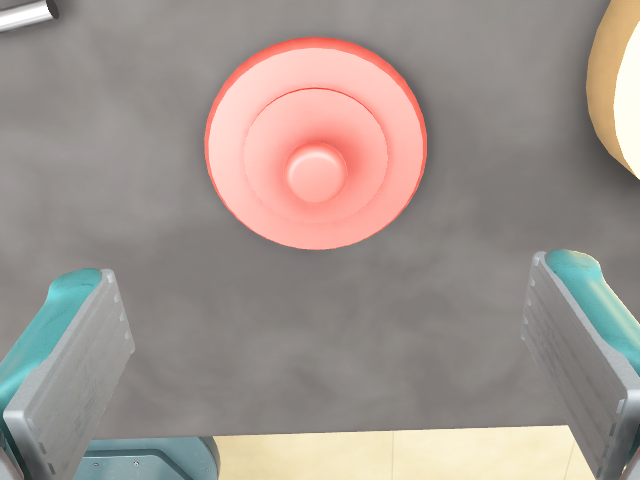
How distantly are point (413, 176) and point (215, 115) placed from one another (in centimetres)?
7.5

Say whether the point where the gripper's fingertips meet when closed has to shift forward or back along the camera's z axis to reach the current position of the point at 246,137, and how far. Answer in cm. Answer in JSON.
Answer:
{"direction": "forward", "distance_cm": 6.2}

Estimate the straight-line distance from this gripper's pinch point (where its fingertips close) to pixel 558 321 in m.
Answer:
0.053

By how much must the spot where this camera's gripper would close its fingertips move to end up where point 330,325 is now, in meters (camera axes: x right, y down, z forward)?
(0.004, 0.024, 0.118)

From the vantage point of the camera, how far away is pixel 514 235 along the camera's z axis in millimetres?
229

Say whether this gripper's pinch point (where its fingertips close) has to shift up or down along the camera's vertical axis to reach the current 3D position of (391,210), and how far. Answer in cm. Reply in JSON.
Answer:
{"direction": "up", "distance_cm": 2.6}

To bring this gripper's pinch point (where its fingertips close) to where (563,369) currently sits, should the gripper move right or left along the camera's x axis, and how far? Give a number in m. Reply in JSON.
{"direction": "right", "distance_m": 0.049}

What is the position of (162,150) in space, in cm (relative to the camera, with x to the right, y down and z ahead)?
(-5.9, -3.4, 21.1)

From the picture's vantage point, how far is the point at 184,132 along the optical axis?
8.16 inches

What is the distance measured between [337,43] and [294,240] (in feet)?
0.251

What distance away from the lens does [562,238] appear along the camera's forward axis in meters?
0.230

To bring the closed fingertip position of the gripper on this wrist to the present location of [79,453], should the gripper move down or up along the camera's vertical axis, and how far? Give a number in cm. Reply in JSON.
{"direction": "down", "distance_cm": 2.8}

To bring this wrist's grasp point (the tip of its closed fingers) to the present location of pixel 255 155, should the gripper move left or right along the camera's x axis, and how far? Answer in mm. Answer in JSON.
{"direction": "left", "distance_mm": 24}

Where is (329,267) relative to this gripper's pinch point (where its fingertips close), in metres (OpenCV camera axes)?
(0.003, -0.003, 0.102)

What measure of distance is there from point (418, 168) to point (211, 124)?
7.6 centimetres

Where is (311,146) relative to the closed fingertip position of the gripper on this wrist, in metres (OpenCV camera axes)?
(-0.004, -0.045, 0.049)

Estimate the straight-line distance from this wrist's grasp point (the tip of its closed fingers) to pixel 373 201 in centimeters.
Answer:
8.5

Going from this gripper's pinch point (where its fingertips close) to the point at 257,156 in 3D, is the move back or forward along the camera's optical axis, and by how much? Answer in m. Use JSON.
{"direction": "forward", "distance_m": 0.066}

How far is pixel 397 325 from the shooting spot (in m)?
0.254

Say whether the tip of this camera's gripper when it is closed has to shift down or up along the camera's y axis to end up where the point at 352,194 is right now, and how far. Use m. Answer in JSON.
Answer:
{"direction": "up", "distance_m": 0.031}
